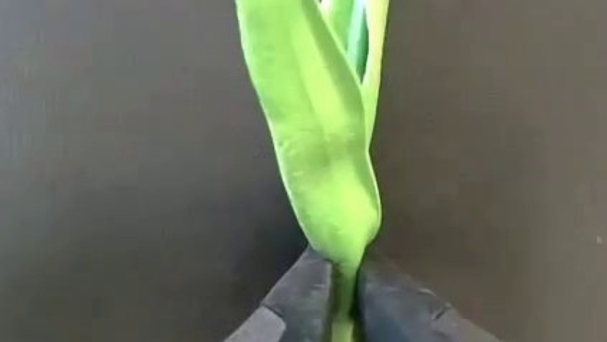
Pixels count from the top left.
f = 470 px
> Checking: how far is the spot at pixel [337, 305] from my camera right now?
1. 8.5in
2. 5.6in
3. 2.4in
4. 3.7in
4
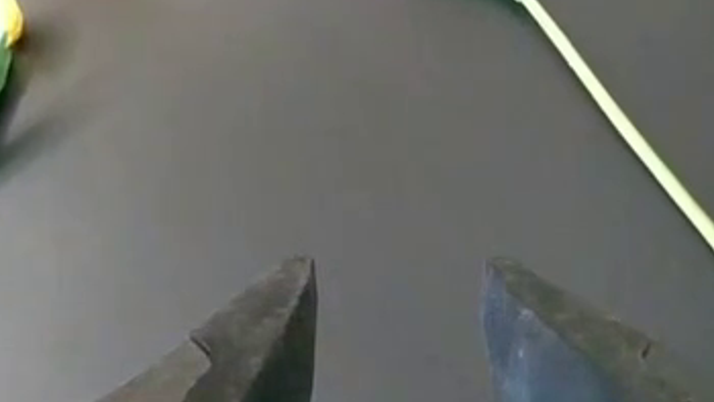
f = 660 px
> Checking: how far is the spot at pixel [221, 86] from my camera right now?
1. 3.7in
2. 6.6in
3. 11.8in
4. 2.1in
3
